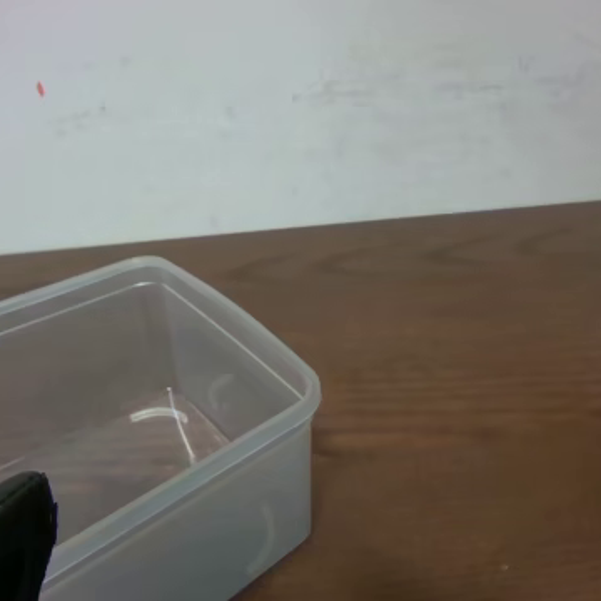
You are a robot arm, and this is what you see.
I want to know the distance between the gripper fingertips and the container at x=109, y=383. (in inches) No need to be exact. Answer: About 12 inches straight-line.
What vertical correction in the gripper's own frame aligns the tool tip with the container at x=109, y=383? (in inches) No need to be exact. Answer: The gripper should go 5 inches down.
